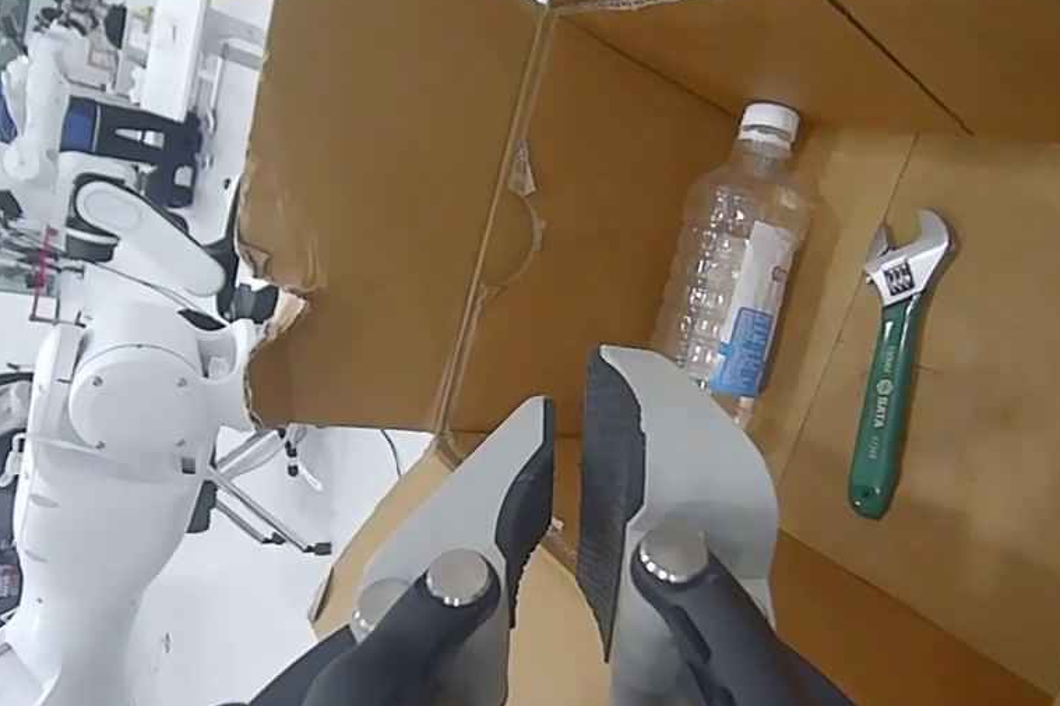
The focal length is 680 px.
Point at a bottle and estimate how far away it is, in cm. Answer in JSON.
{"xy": [749, 212], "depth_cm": 36.6}
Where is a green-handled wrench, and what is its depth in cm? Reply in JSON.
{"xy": [898, 274], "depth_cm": 33.4}
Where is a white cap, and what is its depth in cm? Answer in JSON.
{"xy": [768, 120], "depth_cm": 36.6}
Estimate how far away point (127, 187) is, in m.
2.00
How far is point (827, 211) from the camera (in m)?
0.37
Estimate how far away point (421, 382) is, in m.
0.36
